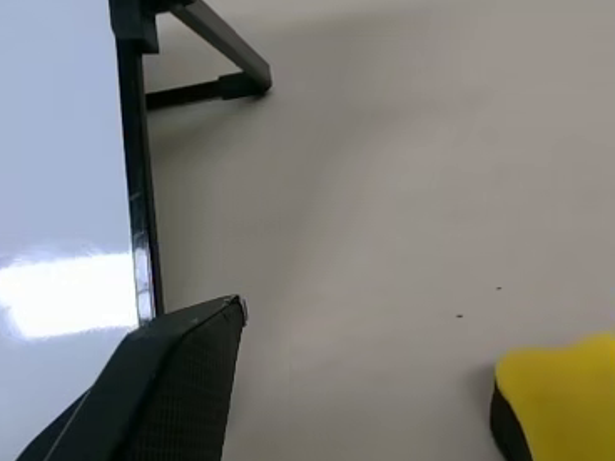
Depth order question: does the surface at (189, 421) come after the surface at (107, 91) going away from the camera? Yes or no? no
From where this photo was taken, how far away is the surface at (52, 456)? 6.4 centimeters
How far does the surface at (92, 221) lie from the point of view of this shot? 17.3 centimeters
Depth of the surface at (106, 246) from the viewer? 17.1 centimeters
